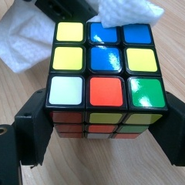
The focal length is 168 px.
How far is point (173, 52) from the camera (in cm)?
23.1
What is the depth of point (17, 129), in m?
0.067
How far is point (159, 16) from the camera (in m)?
0.086
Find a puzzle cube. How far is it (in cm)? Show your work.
Location: (106, 65)
Edges: (48, 80), (162, 80)
Size in the image = 162 - 48 = 114 px
Physical size ≈ 5.3 cm
Distance from the camera = focal length × physical size / size in the image = 168 × 5.3 / 114 = 7.8 cm
